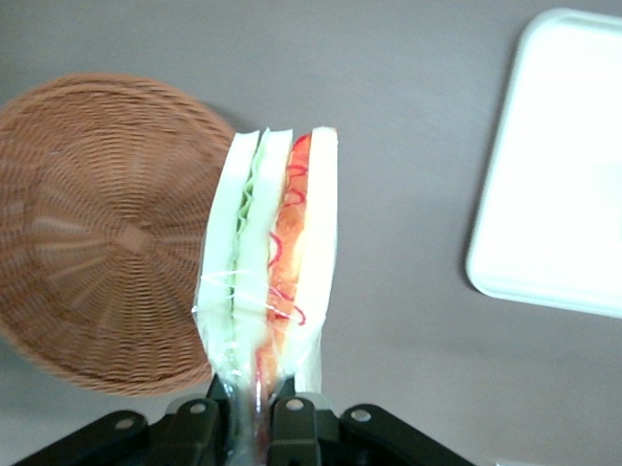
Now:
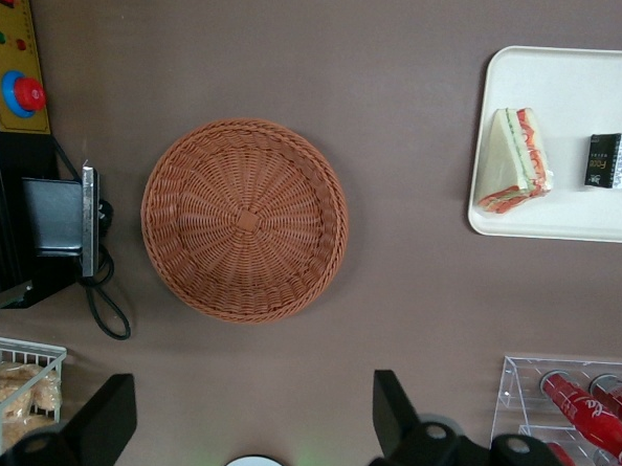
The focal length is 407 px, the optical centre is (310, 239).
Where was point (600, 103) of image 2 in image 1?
out of view
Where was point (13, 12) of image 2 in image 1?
out of view
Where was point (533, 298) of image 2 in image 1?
[546, 391]
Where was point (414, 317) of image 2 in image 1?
[373, 401]
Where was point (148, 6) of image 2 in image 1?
out of view
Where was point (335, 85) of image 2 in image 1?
[285, 44]
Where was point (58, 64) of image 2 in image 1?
out of view
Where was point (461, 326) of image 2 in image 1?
[439, 419]
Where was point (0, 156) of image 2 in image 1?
out of view
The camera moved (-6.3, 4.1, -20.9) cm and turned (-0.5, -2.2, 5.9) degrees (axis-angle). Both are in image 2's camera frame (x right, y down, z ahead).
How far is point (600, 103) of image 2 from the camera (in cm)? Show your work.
In image 1: out of view, so can't triangulate
Depth ≈ 57.2 cm
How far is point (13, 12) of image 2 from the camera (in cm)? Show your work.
In image 1: out of view, so can't triangulate
Depth ≈ 52.7 cm
